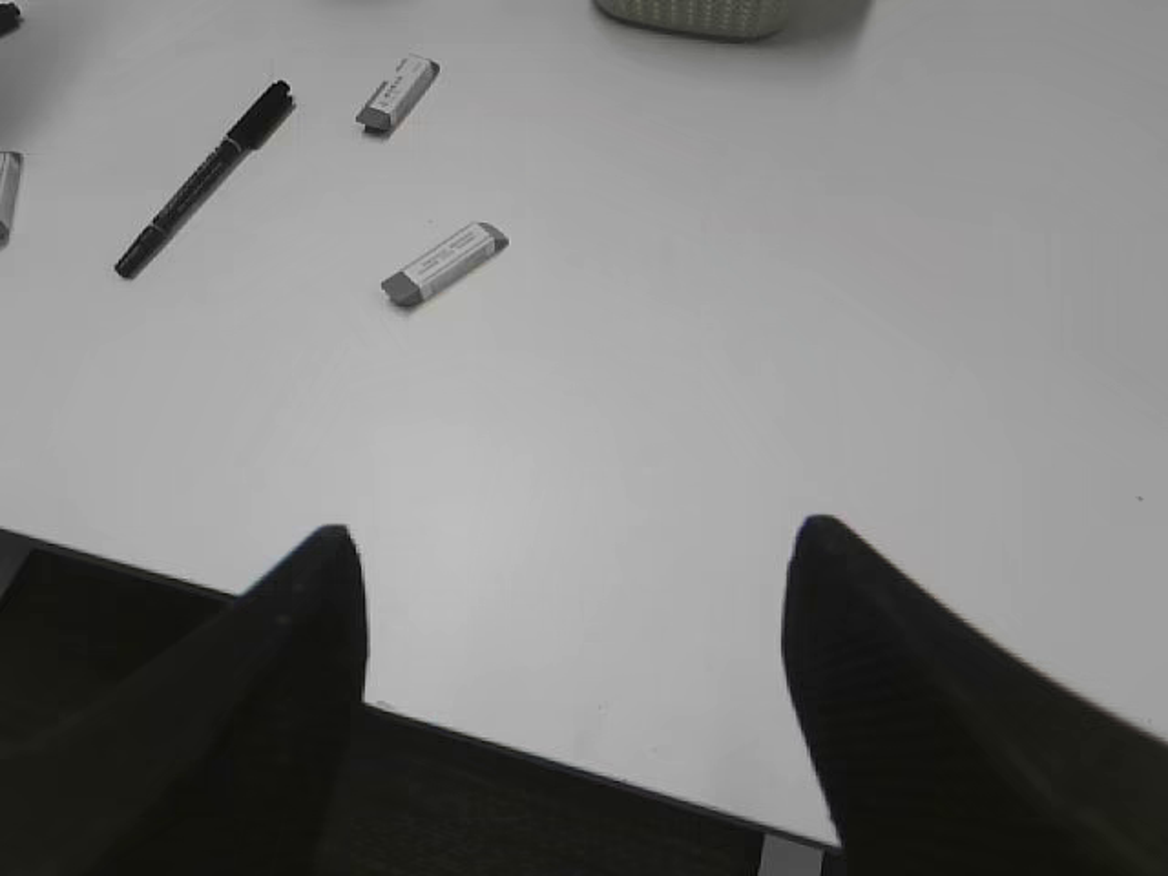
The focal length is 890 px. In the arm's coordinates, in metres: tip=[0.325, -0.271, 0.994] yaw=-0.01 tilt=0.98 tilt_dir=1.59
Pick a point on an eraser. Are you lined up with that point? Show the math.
Eraser: pixel (460, 254)
Spot straight below the gripper: (604, 813)
Error right in the picture ≈ -0.058 m
Error up in the picture ≈ 0.238 m
Picture right, in the arm's axes = (cos(yaw), sin(yaw)) = (cos(-0.01), sin(-0.01)) = (1.000, -0.010)
Picture up, in the arm's axes = (-sin(yaw), cos(yaw)) = (0.010, 1.000)
Move = error right × picture right + error up × picture up = -0.058 × (1.000, -0.010) + 0.238 × (0.010, 1.000) = (-0.056, 0.239) m
Goal = tip + move = (0.325, -0.271) + (-0.056, 0.239) = (0.269, -0.032) m
Length of the move = √((-0.056)² + 0.239²) = 0.245 m
Lined up (within 0.02 m)? 0.245 ≥ 0.02, so no
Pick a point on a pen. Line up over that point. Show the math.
Pen: pixel (265, 114)
Spot straight below the gripper: (604, 813)
Error right in the picture ≈ -0.164 m
Error up in the picture ≈ 0.337 m
Picture right, in the arm's axes = (cos(yaw), sin(yaw)) = (cos(-0.01), sin(-0.01)) = (1.000, -0.010)
Picture up, in the arm's axes = (-sin(yaw), cos(yaw)) = (0.010, 1.000)
Move = error right × picture right + error up × picture up = -0.164 × (1.000, -0.010) + 0.337 × (0.010, 1.000) = (-0.161, 0.339) m
Goal = tip + move = (0.325, -0.271) + (-0.161, 0.339) = (0.164, 0.068) m
Length of the move = √((-0.161)² + 0.339²) = 0.375 m
Lined up before moving (within 0.02 m)? 0.375 ≥ 0.02, so no
